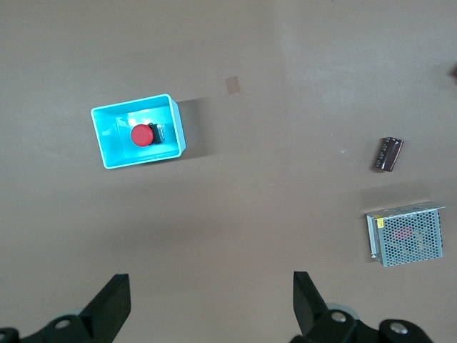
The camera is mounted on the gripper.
[request] how wide the red button at (141, 135) is?
[reply] 38 mm
